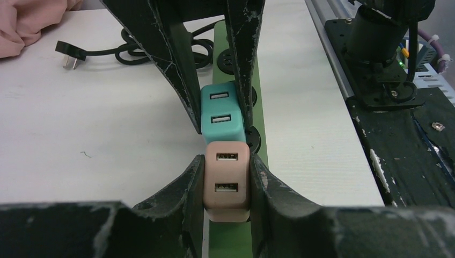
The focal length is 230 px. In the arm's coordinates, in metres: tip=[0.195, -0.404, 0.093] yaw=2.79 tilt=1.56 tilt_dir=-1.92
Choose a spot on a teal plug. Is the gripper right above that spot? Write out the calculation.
Teal plug: pixel (221, 119)
Spot straight below the gripper: (228, 158)
Error right in the image ≈ -0.002 m
Error up in the image ≈ 0.013 m
Image right, in the arm's axes = (cos(yaw), sin(yaw)) = (cos(2.79), sin(2.79)) = (-0.939, 0.344)
Image up, in the arm's axes = (-sin(yaw), cos(yaw)) = (-0.344, -0.939)
Move = error right × image right + error up × image up = -0.002 × (-0.939, 0.344) + 0.013 × (-0.344, -0.939) = (-0.003, -0.013) m
New position = tip + move = (0.195, -0.404) + (-0.003, -0.013) = (0.192, -0.417) m
Length of the move = √((-0.003)² + (-0.013)²) = 0.013 m
Lined up (within 0.02 m)? 0.013 < 0.02, so yes
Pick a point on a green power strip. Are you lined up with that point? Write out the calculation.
Green power strip: pixel (236, 234)
Spot straight below the gripper: (228, 158)
Error right in the image ≈ 0.001 m
Error up in the image ≈ -0.037 m
Image right, in the arm's axes = (cos(yaw), sin(yaw)) = (cos(2.79), sin(2.79)) = (-0.939, 0.344)
Image up, in the arm's axes = (-sin(yaw), cos(yaw)) = (-0.344, -0.939)
Move = error right × image right + error up × image up = 0.001 × (-0.939, 0.344) + (-0.037) × (-0.344, -0.939) = (0.012, 0.035) m
New position = tip + move = (0.195, -0.404) + (0.012, 0.035) = (0.207, -0.369) m
Length of the move = √(0.012² + 0.035²) = 0.037 m
Lined up (within 0.02 m)? 0.037 ≥ 0.02, so no
